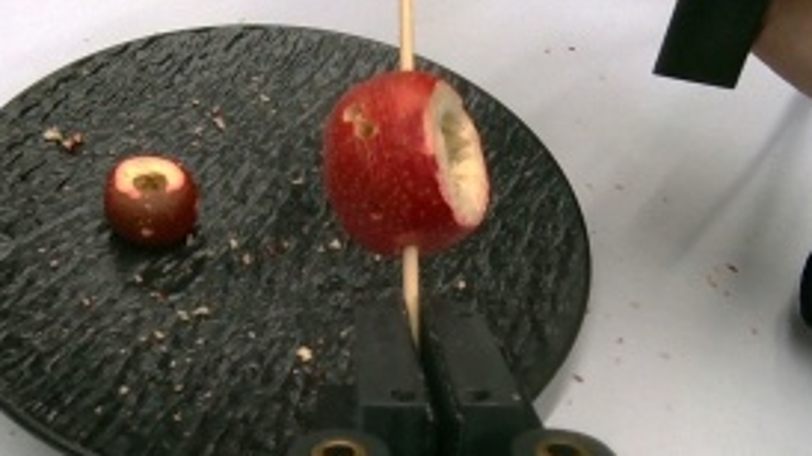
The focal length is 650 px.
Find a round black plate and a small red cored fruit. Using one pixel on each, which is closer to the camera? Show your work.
Round black plate: at (134, 350), depth ≈ 18.1 cm
Small red cored fruit: at (404, 164), depth ≈ 8.3 cm
Comparison: 8.3 < 18.1
Closer to the camera: small red cored fruit
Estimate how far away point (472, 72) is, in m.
0.31
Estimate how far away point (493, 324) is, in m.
0.20
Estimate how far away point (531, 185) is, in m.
0.23
